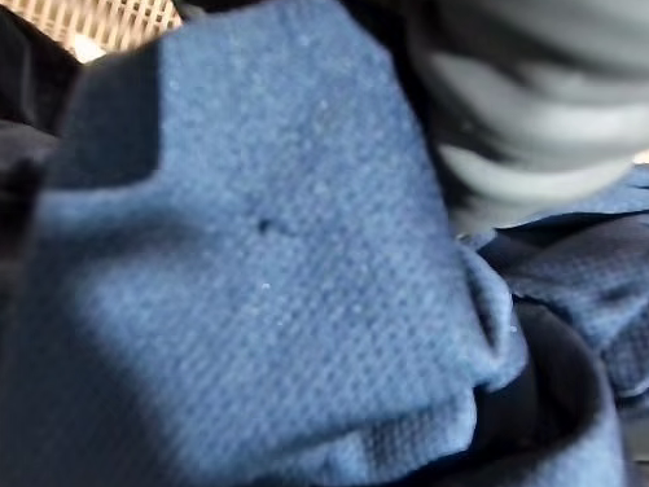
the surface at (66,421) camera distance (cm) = 6
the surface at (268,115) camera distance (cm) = 6
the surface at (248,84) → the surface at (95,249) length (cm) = 3
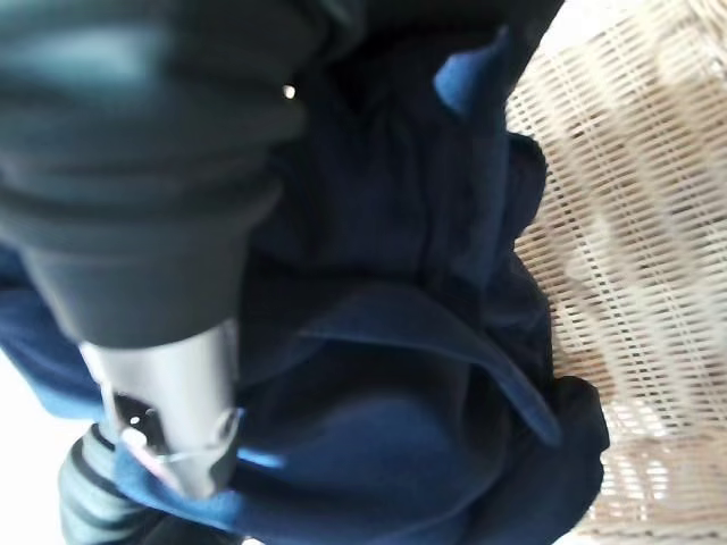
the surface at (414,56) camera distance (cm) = 9
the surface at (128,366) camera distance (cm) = 7
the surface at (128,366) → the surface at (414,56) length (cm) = 10
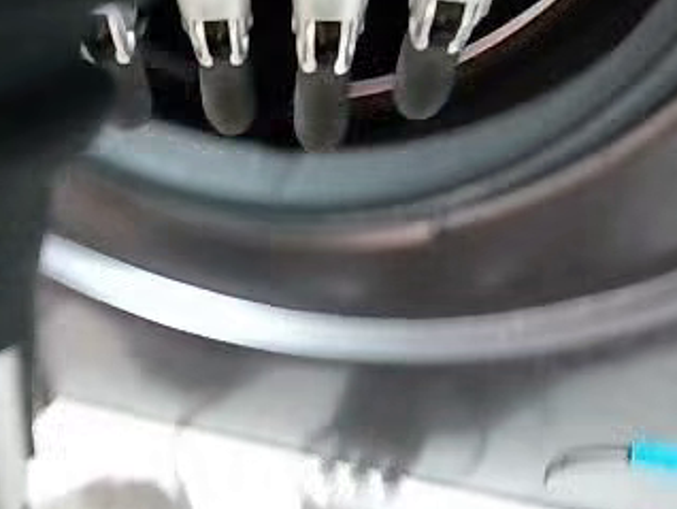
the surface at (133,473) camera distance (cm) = 54
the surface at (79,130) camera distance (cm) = 6
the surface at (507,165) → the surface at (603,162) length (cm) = 3
